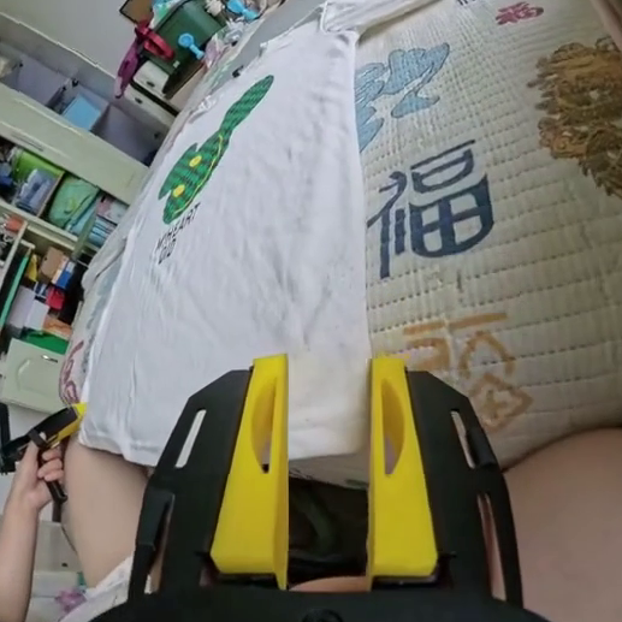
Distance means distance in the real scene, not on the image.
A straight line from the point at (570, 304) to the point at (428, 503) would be 13.9 cm long.
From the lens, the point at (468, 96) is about 24.4 cm away.
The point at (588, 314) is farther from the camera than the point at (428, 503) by 7.2 cm.
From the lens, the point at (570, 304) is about 14.2 cm away.
